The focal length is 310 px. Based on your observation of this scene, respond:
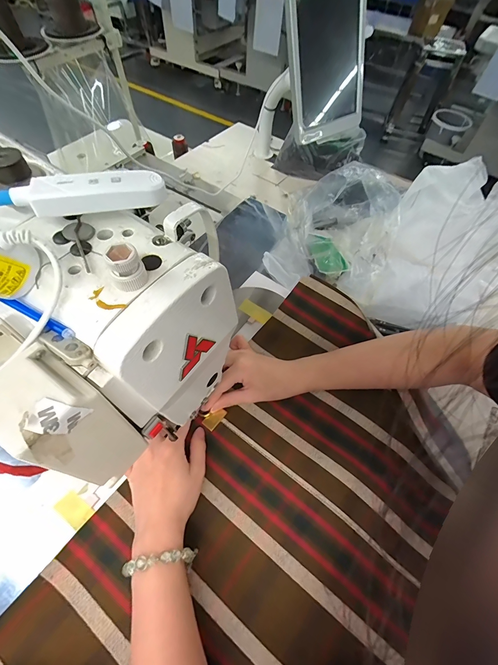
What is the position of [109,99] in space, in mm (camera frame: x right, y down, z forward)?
(-356, -593, 779)

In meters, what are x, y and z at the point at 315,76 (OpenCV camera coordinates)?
(0.117, -0.447, 0.534)

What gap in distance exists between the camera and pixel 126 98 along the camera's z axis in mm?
813

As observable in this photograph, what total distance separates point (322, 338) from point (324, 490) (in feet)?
0.68

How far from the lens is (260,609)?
11.52 inches

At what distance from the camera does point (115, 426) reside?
0.620 ft

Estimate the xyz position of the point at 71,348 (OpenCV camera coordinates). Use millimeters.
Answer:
(-95, 9, 164)

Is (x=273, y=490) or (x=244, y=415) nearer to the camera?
(x=273, y=490)

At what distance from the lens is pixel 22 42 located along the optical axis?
0.60 m

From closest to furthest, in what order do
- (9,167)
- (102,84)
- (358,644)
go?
(9,167)
(358,644)
(102,84)

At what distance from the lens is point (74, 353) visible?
16.0 cm

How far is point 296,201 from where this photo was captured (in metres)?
0.59

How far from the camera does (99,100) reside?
75.8cm

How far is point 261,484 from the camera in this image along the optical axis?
1.145ft

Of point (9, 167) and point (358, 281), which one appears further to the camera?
point (358, 281)

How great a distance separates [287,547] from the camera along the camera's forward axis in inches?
12.49

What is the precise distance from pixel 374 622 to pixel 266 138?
0.85 m

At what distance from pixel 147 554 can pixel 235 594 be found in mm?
98

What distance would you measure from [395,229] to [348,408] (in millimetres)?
306

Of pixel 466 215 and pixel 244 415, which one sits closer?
pixel 244 415

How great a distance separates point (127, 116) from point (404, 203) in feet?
2.52

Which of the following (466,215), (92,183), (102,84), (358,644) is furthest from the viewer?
(102,84)

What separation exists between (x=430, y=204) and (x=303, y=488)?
1.737 ft
